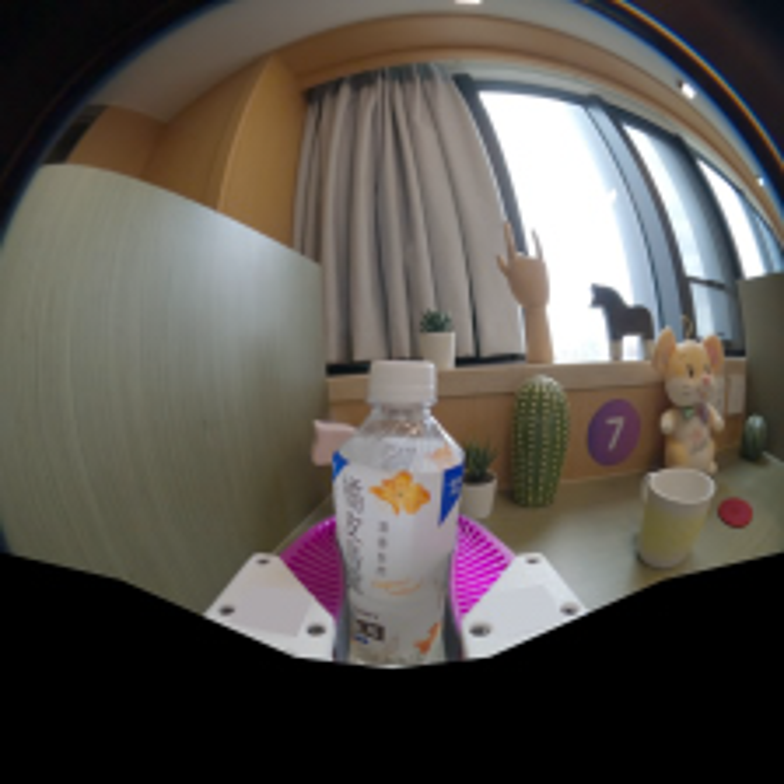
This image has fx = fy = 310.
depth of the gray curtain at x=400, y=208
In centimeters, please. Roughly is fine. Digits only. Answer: 73
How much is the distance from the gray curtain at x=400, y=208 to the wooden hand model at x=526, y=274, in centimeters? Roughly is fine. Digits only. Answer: 43
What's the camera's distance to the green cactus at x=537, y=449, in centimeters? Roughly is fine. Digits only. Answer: 37
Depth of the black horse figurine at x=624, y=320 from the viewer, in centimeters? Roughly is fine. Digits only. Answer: 45
